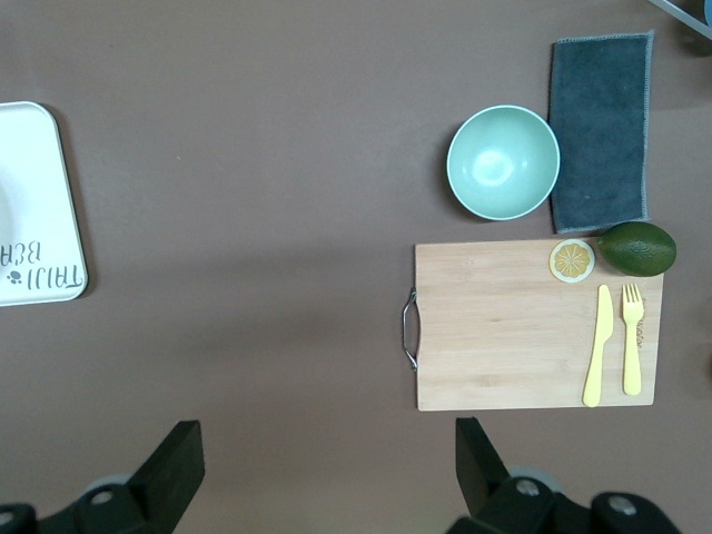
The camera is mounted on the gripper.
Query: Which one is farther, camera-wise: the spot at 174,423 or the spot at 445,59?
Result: the spot at 174,423
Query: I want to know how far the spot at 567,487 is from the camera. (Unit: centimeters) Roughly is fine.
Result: 63 centimetres
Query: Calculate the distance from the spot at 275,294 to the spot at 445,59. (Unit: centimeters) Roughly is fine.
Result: 38 centimetres
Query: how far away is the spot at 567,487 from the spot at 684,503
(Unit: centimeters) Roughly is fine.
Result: 17 centimetres
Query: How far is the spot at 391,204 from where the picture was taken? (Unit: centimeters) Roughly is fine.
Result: 57 centimetres
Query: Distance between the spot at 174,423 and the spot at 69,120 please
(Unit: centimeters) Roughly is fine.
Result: 44 centimetres
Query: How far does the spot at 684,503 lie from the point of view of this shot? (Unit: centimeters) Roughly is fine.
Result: 63 centimetres
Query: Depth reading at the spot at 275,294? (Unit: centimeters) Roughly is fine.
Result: 59 centimetres
